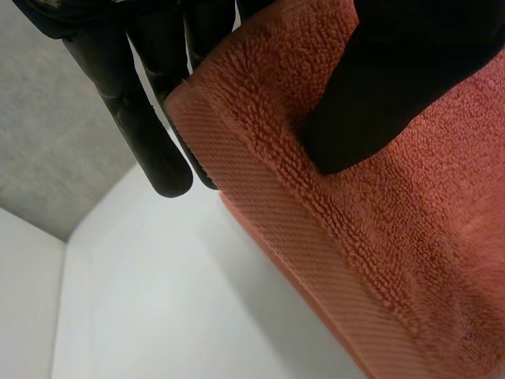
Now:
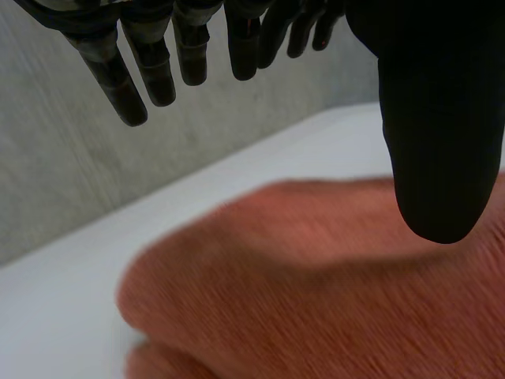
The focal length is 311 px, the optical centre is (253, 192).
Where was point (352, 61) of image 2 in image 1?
out of view
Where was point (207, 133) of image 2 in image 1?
out of view
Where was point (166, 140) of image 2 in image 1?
out of view
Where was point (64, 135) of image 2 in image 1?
out of view
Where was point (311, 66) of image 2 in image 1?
out of view
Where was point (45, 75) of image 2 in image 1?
out of view
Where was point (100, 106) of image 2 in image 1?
out of view
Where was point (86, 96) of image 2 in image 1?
out of view
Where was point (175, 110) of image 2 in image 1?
out of view
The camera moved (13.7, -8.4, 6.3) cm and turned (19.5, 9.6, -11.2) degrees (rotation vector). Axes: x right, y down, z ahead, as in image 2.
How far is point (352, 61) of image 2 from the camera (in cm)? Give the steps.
Same point in image 1: out of view, so can't triangulate
Depth by eye ≈ 89.6 cm
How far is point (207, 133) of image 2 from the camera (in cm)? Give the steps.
Same point in image 1: out of view, so can't triangulate
Depth by eye ≈ 68.7 cm
